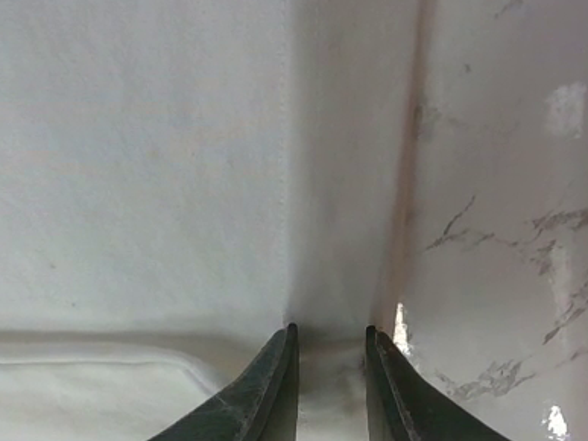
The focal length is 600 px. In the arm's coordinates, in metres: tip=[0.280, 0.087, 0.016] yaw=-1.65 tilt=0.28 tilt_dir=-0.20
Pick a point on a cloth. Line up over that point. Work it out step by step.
Cloth: at (84, 125)
Spot straight below the gripper: (328, 329)
Gap right in the picture ≈ -0.049 m
Gap up in the picture ≈ 0.057 m
Picture right, in the arm's axes = (cos(yaw), sin(yaw)) = (cos(-1.65), sin(-1.65)) = (-0.079, -0.997)
Picture up, in the arm's axes = (-sin(yaw), cos(yaw)) = (0.997, -0.079)
Move = gap right × picture right + gap up × picture up = -0.049 × (-0.079, -0.997) + 0.057 × (0.997, -0.079) = (0.061, 0.044) m
New position = tip + move = (0.280, 0.087) + (0.061, 0.044) = (0.341, 0.131) m
Length of the move = √(0.061² + 0.044²) = 0.075 m
Lined up before the move (within 0.02 m)? 0.075 ≥ 0.02, so no
